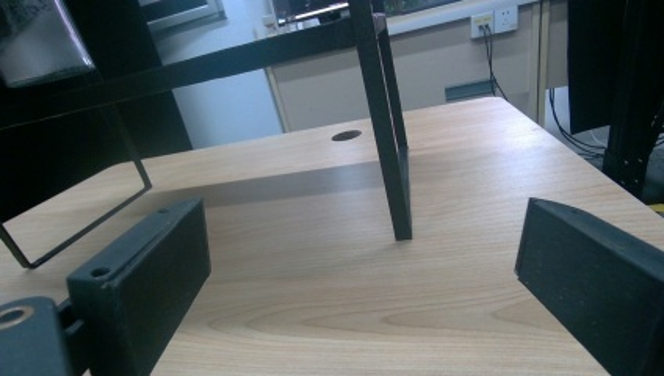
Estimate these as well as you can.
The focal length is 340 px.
In this image, the depth of pixel (x=436, y=25) is roughly 144 cm.
Measured from the camera, the farther of pixel (x=354, y=135) and pixel (x=321, y=99) is pixel (x=321, y=99).
Out of pixel (x=663, y=140) and pixel (x=22, y=259), closest to the camera is pixel (x=22, y=259).
In this image, the depth of pixel (x=226, y=115) is roughly 178 cm.
